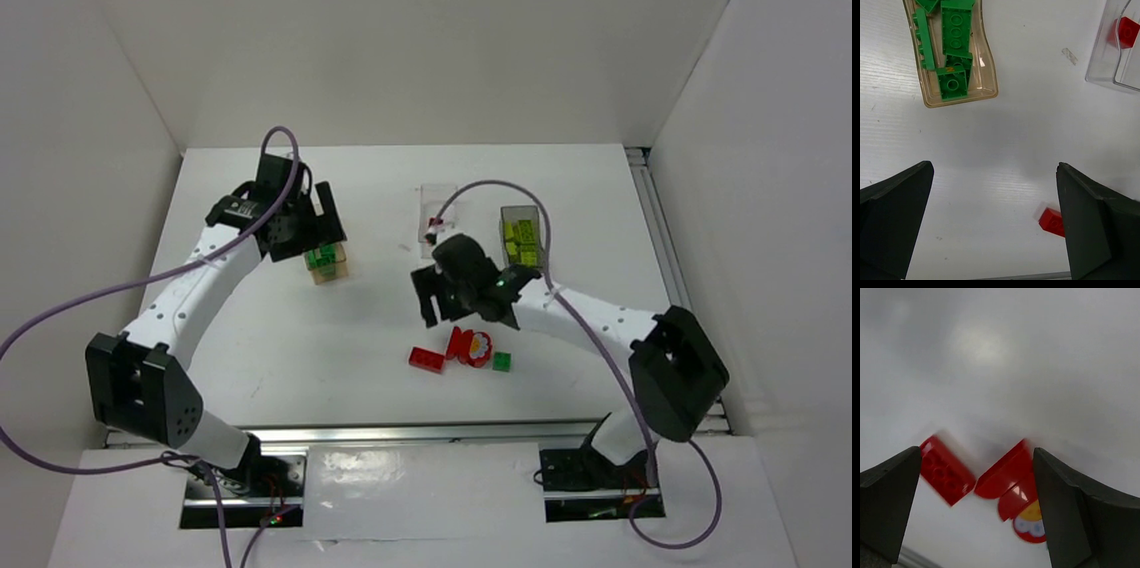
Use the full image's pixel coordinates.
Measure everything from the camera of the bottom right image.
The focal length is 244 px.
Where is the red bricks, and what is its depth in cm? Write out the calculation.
Pixel: (944, 471)
Opposite edges: (920, 445), (966, 494)
Size in pixels = √((966 - 920)² + (494 - 445)²) = 67 px
Real size ≈ 6.5 cm
Distance from the camera = focal length × real size / size in pixels = 244 × 6.5 / 67 = 23.7 cm
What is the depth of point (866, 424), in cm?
25.4
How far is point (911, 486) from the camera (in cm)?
13.3
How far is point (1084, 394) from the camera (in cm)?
21.7
